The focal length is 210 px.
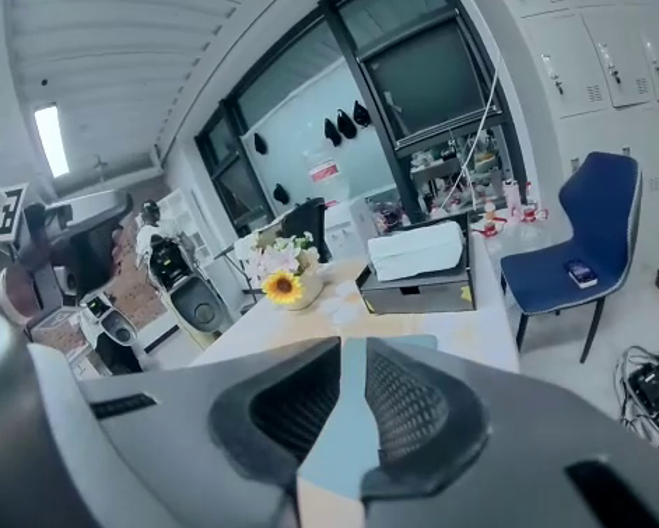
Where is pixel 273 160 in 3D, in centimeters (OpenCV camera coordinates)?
(-67.8, -119.3, 227.7)

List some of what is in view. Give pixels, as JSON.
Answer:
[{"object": "notebook", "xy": [414, 342]}]

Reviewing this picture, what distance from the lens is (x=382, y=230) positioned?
175.1cm

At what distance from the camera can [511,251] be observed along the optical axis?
35.63 inches

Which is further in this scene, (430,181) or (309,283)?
(430,181)

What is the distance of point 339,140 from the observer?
1761mm

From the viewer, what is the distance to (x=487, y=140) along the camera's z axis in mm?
1239

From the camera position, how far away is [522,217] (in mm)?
882

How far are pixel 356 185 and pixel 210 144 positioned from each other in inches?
100.04

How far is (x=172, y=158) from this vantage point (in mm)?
2907

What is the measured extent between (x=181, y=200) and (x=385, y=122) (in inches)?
122.84

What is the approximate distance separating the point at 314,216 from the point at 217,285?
108.33 inches

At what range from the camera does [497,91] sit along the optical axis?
2.810 ft

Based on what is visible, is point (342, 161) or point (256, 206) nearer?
point (342, 161)

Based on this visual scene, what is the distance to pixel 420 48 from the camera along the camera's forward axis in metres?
1.027

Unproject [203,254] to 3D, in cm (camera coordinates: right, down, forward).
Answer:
(-202.6, -11.9, 320.2)

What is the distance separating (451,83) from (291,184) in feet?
6.186
